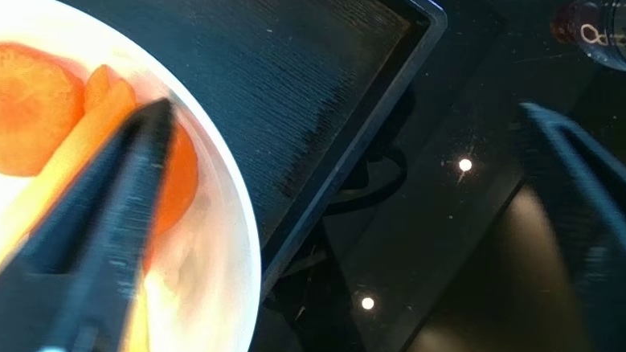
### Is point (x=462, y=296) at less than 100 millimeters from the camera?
No

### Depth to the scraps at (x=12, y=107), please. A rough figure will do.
Roughly 13 centimeters

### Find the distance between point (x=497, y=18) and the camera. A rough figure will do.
Roughly 16 centimeters

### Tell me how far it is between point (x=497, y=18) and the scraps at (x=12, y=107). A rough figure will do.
Roughly 14 centimeters

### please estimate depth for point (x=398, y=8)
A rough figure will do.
Roughly 15 centimeters

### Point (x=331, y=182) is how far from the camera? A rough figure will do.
Roughly 16 centimeters

